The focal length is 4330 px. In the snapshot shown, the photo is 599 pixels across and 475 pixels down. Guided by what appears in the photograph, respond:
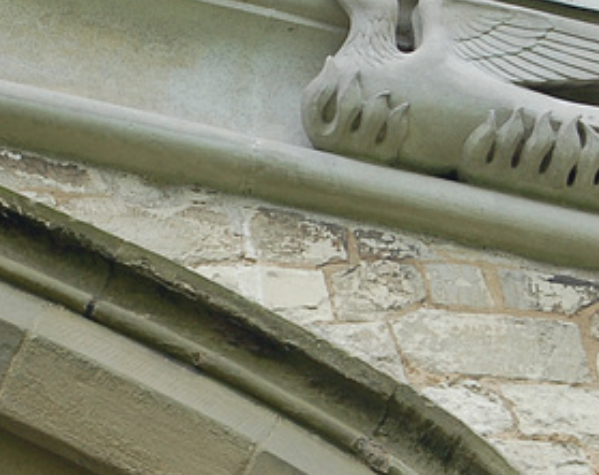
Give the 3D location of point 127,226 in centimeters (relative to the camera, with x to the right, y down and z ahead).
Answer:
(-28, -2, 718)

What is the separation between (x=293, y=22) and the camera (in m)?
7.92

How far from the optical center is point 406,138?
7.58 m

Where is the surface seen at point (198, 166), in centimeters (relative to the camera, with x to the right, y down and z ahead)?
(-17, -12, 736)

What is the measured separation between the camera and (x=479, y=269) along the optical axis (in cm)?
746

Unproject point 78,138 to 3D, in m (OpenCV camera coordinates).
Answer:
(-0.37, -0.17, 7.31)

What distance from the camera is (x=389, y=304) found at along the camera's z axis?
7.22 meters

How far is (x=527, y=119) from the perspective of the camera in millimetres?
7638

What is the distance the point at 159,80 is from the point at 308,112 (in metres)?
0.29

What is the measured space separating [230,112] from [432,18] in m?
0.42

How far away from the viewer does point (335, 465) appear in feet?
22.1

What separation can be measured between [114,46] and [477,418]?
1.21 m

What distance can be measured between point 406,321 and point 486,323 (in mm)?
158

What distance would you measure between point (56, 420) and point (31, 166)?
63 cm

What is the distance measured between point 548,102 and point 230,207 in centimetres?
69

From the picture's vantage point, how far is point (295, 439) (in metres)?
6.77

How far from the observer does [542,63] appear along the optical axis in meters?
7.83

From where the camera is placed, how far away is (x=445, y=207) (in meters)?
7.49
